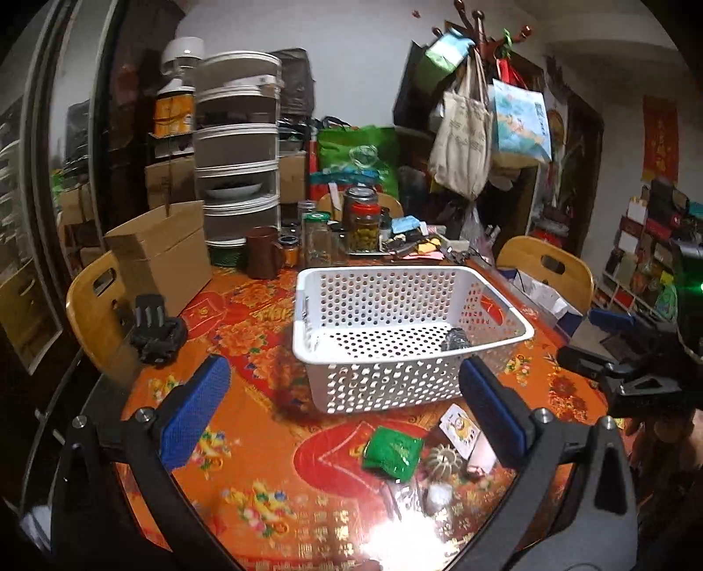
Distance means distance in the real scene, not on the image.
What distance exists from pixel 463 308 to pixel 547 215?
2.16 metres

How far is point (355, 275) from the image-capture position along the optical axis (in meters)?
0.44

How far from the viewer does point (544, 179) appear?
1.85 meters

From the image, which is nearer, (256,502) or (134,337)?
(256,502)

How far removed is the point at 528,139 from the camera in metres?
0.73

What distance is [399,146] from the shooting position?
1.22 meters

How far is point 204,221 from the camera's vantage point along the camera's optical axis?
0.64 m

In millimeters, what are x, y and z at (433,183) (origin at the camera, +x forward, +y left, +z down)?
(1260, -448, -480)

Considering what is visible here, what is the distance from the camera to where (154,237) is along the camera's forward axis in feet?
1.28

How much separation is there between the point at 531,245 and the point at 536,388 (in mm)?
641

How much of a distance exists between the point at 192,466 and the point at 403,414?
0.28 meters

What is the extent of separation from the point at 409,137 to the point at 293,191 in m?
0.79

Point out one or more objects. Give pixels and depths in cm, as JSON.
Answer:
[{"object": "cardboard box", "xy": [162, 256], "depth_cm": 42.2}, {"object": "dark soft toy", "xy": [455, 339], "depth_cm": 39.7}, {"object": "black clamp", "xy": [154, 329], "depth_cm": 35.8}, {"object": "white perforated basket", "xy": [523, 335], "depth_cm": 27.9}, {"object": "brown mug", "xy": [261, 260], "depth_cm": 62.0}, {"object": "white cartoon packet", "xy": [459, 432], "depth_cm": 26.3}]

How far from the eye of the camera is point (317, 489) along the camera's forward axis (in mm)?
229

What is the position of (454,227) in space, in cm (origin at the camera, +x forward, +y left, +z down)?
(85.8, -37.3, -17.2)

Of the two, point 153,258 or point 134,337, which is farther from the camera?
point 153,258

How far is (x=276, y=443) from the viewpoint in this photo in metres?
0.28

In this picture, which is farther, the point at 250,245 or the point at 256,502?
the point at 250,245
